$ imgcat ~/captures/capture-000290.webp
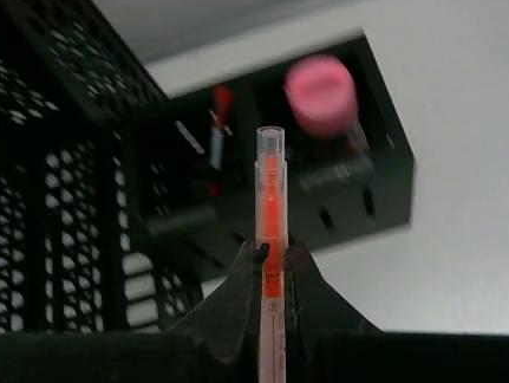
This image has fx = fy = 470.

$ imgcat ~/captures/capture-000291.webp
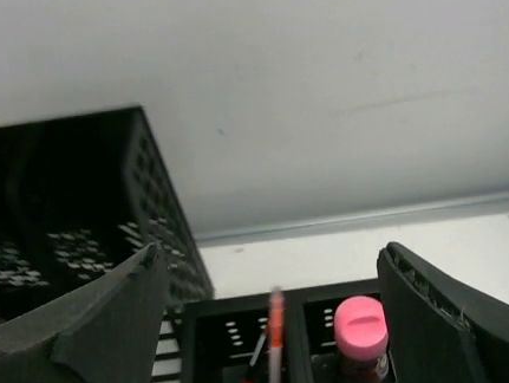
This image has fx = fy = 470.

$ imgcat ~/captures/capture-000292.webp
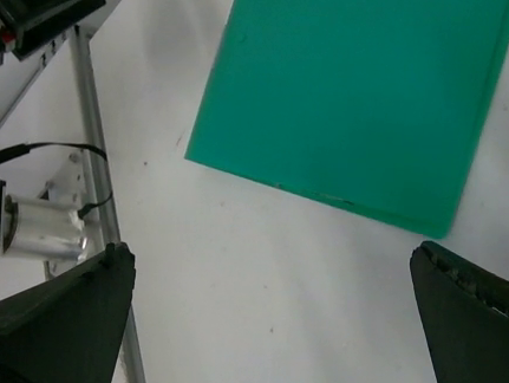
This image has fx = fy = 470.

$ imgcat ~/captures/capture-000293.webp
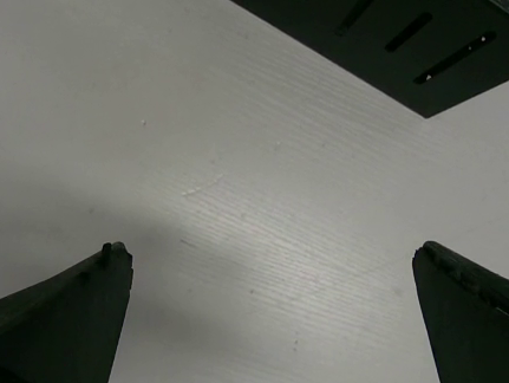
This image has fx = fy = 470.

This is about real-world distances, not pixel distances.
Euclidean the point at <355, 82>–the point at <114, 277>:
25.0 centimetres
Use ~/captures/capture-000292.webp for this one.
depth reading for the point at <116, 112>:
55.4 centimetres
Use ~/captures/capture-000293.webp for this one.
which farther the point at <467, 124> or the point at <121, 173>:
the point at <467, 124>
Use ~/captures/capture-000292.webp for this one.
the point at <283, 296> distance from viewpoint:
33.8 centimetres
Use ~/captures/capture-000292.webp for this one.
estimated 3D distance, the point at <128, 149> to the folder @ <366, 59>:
30.1 centimetres
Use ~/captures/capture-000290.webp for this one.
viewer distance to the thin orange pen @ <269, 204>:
13.9 centimetres
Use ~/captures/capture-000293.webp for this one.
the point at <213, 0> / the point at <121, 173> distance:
13.4 centimetres
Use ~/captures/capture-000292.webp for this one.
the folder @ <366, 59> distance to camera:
31.7 centimetres
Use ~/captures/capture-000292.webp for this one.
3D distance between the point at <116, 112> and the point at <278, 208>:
28.8 centimetres
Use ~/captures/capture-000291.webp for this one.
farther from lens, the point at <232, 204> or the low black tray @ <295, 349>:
the point at <232, 204>
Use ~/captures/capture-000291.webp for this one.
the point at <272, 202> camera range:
63.3 centimetres
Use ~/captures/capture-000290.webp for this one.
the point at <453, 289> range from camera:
35.4 centimetres
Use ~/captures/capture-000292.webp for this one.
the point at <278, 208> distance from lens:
35.7 centimetres
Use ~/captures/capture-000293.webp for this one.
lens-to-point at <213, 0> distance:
31.9 centimetres
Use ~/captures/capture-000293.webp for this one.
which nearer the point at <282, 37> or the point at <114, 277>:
the point at <114, 277>
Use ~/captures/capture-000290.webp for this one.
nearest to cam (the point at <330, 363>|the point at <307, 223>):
the point at <330, 363>
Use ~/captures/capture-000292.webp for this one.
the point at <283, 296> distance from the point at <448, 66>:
19.1 centimetres
